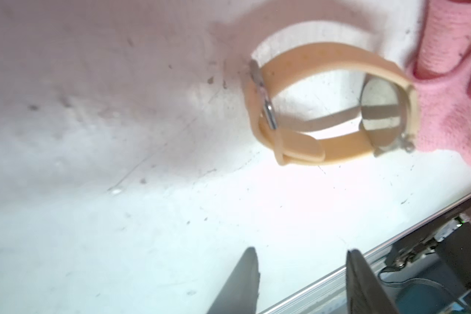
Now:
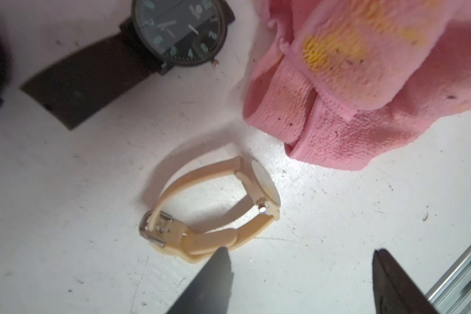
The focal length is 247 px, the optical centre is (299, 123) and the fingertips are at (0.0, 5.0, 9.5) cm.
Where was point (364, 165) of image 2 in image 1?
[436, 149]
